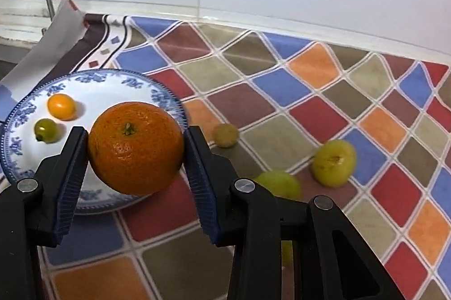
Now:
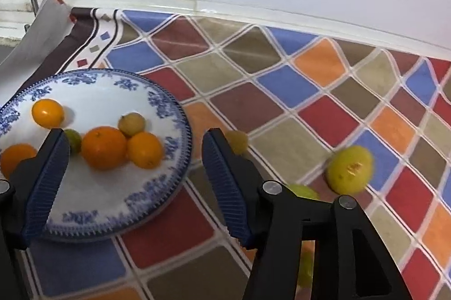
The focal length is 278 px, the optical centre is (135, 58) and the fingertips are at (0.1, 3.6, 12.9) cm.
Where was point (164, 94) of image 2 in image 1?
[166, 91]
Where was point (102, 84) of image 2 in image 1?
[110, 83]
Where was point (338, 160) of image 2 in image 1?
[321, 153]
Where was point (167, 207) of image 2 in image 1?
[163, 188]
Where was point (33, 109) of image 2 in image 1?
[48, 102]
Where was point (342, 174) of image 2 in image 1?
[324, 165]
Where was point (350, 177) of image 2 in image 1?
[331, 167]
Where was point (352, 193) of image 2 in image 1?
[334, 186]
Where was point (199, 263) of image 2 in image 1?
[189, 238]
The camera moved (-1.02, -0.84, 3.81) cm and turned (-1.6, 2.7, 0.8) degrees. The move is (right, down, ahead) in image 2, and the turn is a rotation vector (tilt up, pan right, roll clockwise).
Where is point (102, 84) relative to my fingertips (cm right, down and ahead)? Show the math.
Same point in image 1: (110, 83)
Lens distortion: small
With the camera's turn undone = (110, 83) rotated by (1.6, -2.7, -0.8) degrees = (97, 76)
Disparity in y = 76 − 84 = -8 px, too small to triangulate
Depth by eye ≈ 33.6 cm
Right of the camera = (x − centre x) × depth ÷ focal length = (102 − 135) × 33.6 ÷ 278 = -4.0 cm
Down from the camera = (y − centre y) × depth ÷ focal length = (84 − 58) × 33.6 ÷ 278 = 3.1 cm
From the fingertips = (right, down, depth) − fingertips = (-4.0, 3.1, 33.6) − (0.1, 3.6, 12.9) = (-4.1, -0.5, 20.7) cm
Between the fingers? no
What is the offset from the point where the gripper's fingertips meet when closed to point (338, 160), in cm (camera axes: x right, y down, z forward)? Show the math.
Same point in image 1: (321, 153)
Lens distortion: too large to triangulate
Depth by eye ≈ 18.8 cm
Right of the camera ≈ 18.3 cm
Down from the camera ≈ 9.3 cm
From the fingertips = (right, down, depth) − fingertips = (18.3, 9.3, 18.8) − (0.1, 3.6, 12.9) = (18.2, 5.7, 5.9) cm
Between the fingers? no
